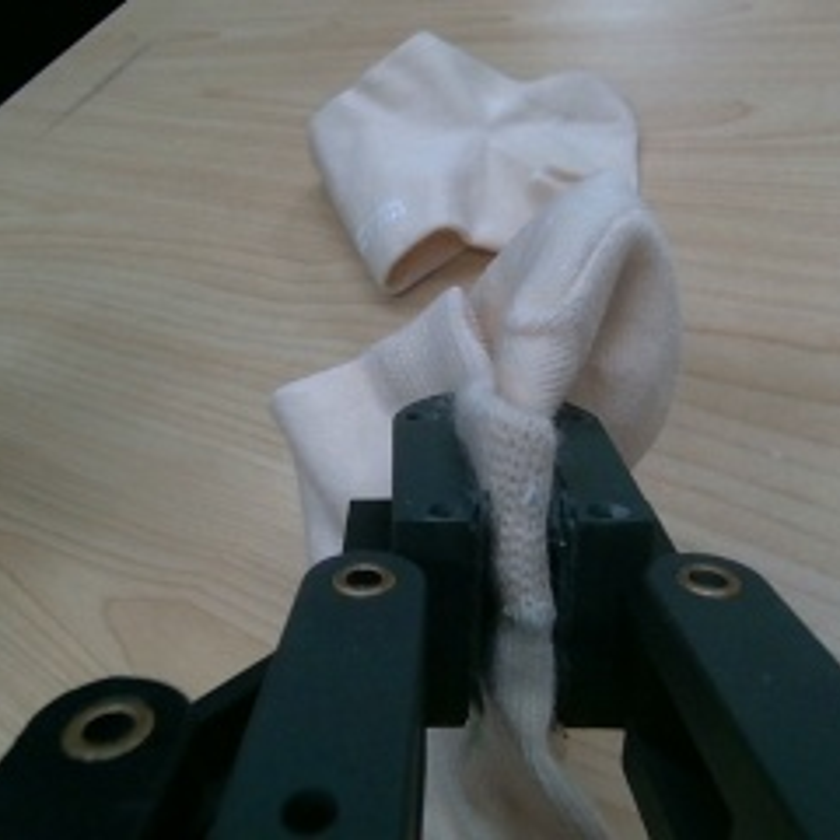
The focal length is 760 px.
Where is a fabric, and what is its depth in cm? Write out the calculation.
Position in the image: (453, 145)
Endpoints: (335, 200), (591, 78)
Span in the image = sqrt((591 - 335)^2 + (200 - 78)^2) = 284 px
Physical span ≈ 9.2 cm
Distance from the camera = focal length * physical span / span in the image = 760 * 9.2 / 284 = 24.6 cm
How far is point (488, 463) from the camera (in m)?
0.090
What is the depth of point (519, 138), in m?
0.237
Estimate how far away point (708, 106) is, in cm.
24.8
